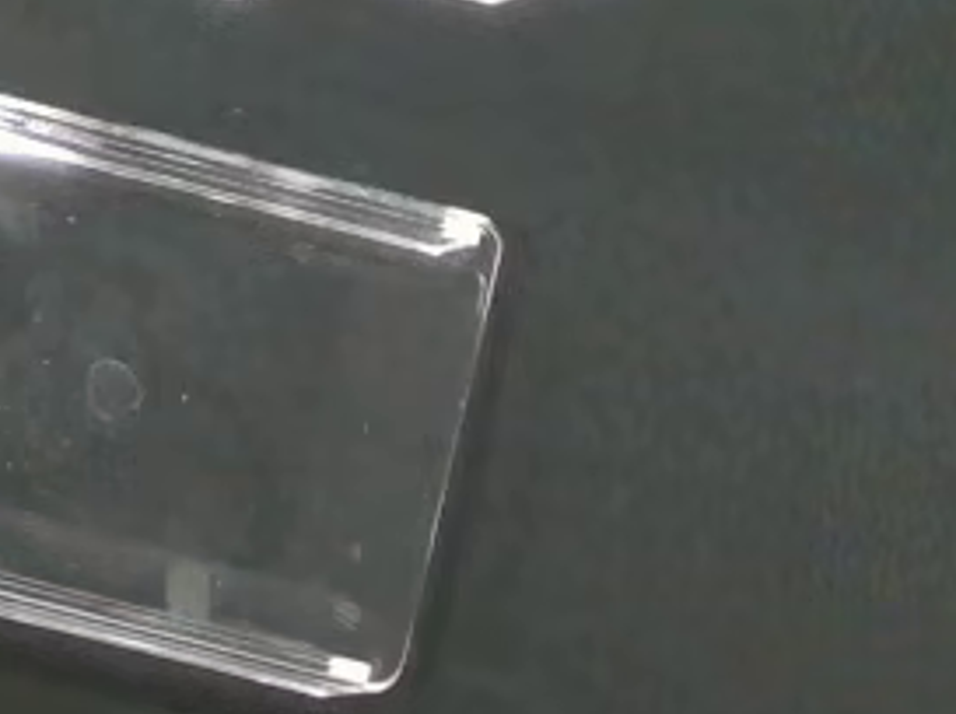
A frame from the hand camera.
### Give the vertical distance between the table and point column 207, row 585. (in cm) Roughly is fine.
It's 0 centimetres up.

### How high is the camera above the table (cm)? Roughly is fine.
The camera is at 35 centimetres.

